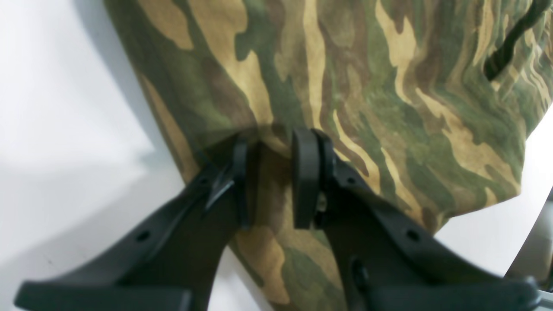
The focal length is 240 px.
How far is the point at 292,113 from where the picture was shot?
0.120 m

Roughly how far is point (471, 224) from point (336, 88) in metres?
0.179

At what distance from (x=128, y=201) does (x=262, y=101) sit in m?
0.073

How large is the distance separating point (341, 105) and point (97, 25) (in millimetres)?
118

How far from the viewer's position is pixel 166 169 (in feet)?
0.341

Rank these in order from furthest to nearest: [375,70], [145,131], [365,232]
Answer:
1. [375,70]
2. [145,131]
3. [365,232]

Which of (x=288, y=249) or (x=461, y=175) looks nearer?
(x=288, y=249)

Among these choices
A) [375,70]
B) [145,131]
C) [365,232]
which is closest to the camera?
[365,232]

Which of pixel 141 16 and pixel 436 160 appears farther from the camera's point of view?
pixel 436 160

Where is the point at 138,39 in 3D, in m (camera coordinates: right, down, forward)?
(-0.054, -0.045, 0.088)

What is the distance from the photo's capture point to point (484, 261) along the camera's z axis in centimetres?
20.7

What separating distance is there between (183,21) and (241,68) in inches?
1.12

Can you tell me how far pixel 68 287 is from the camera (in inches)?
1.66

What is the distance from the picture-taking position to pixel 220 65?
9.9 centimetres

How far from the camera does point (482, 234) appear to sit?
0.676ft

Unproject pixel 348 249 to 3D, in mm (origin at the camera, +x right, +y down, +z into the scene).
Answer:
(23, 32, 81)

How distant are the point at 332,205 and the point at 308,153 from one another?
0.022 metres

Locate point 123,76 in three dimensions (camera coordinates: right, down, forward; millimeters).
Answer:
(-64, -33, 95)

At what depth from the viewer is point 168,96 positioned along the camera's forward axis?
94 millimetres

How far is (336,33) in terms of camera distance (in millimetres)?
125

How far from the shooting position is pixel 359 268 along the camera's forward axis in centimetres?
7.3

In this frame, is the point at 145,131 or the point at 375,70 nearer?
the point at 145,131

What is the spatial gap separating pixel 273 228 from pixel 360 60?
10.5cm
